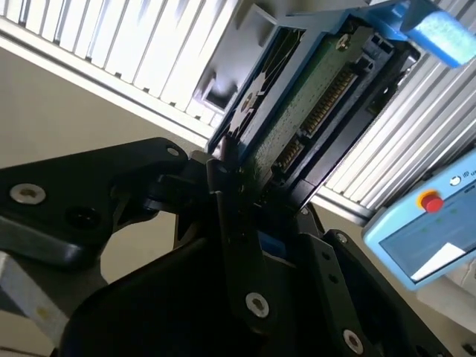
Would you mind estimating how wide the red button @ (432,202) is? Don't use digits.
Thirty-one millimetres
Depth estimate for the red button @ (432,202), please. Don't use digits.
Four hundred fifty-four millimetres
